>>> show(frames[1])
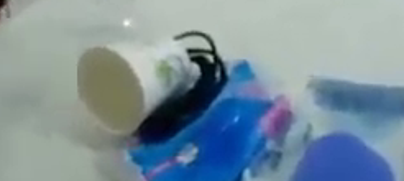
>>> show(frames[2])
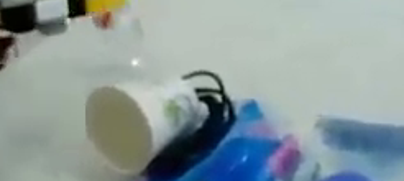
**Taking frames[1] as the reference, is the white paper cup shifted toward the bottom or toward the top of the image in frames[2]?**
toward the bottom

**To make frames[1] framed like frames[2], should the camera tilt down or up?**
up

